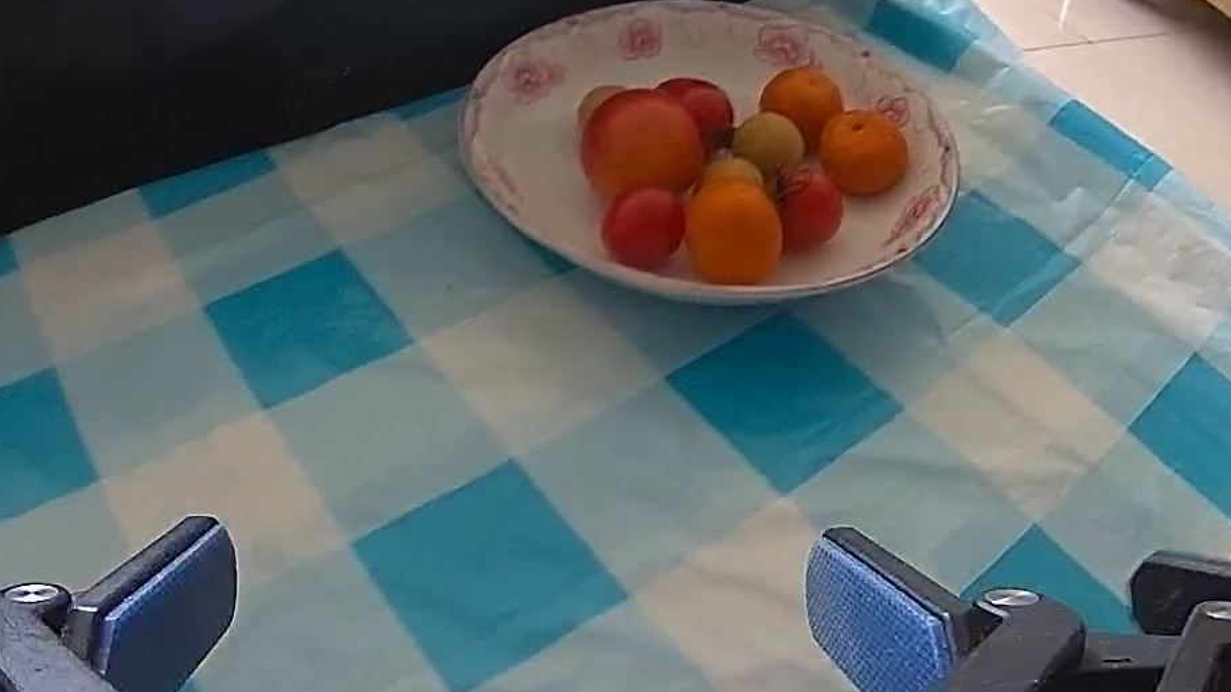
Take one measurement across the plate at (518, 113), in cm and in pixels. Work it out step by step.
True span ≈ 18.1 cm
Edges: (459, 130), (958, 175)
Span in the image = √((958 - 459)² + (175 - 130)²) = 501 px
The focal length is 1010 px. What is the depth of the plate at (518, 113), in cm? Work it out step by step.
Distance = focal length · true span / span in the image = 1010 · 18.1 / 501 = 36.5 cm
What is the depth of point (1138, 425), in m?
0.291
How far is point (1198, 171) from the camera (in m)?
0.882
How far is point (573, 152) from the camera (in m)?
0.386
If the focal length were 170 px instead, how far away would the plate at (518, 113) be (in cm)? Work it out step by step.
Distance = focal length · true span / span in the image = 170 · 18.1 / 501 = 6.1 cm
